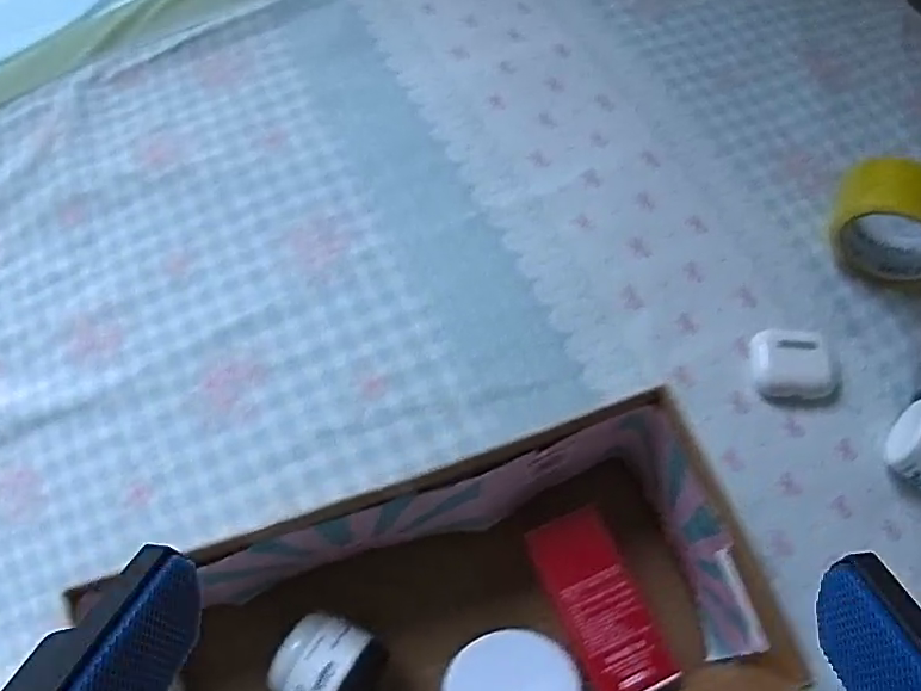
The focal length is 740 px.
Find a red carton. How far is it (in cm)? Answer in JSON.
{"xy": [603, 614], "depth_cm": 36.1}
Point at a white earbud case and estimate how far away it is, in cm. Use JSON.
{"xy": [793, 365], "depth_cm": 44.5}
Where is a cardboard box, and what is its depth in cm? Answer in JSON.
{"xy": [752, 608], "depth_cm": 32.5}
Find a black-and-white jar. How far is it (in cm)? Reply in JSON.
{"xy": [328, 667], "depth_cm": 33.1}
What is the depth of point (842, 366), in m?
0.47
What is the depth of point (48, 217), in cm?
48.2
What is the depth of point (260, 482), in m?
0.42
